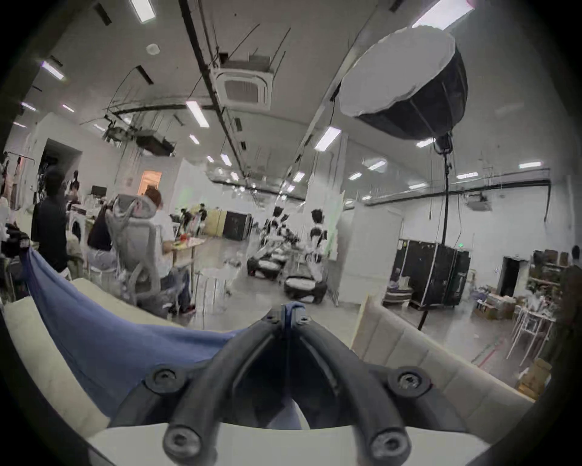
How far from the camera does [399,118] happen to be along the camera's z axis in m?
0.56

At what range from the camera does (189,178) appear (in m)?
5.78

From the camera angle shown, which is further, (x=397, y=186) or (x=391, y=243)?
(x=397, y=186)

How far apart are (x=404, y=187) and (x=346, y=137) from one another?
3675 millimetres

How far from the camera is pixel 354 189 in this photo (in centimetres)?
673.1

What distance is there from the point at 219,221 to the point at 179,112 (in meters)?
4.74

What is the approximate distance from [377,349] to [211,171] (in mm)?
8070

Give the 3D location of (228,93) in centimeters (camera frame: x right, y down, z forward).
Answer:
(-109.9, -243.8, 222.6)

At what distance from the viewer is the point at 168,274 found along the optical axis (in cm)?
115.4

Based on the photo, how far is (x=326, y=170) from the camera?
18.442 feet

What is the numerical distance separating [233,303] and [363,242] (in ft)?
7.40

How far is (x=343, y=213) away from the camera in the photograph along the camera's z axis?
3439 mm

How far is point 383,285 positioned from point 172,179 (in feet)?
23.48

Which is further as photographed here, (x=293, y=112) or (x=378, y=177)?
(x=378, y=177)

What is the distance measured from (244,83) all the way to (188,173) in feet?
16.07

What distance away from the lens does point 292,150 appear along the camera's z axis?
674.3 centimetres

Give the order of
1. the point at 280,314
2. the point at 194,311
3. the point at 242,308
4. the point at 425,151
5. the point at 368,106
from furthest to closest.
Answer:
the point at 425,151, the point at 242,308, the point at 194,311, the point at 368,106, the point at 280,314

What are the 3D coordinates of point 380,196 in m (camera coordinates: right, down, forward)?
(4.001, -1.662, 6.954)

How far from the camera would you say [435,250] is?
267.6cm

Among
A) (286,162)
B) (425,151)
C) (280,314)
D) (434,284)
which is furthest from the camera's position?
(286,162)

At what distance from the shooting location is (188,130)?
17.888 feet

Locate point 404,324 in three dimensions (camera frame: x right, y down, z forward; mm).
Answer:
(496, 399, 577)

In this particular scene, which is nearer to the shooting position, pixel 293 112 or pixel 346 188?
pixel 293 112
